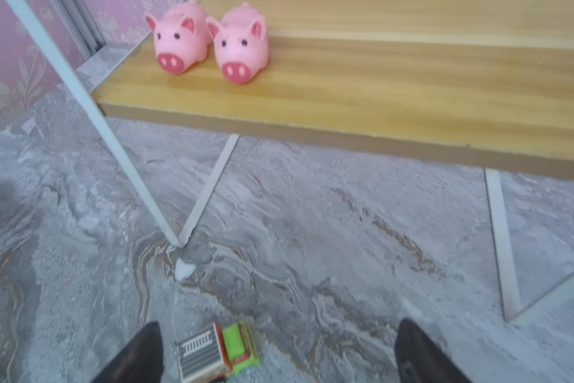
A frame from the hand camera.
Centering the tool tip on the toy pig near (239,34) calls for a sideways translation of 0.8 inches left.
In the pointing direction, the distance still to close between the jaws and the toy pig near (239,34) is 4.4 inches.
In the wrist camera image, the vertical offset of the toy pig near (239,34) from the gripper's pointing line is 2.8 inches up.
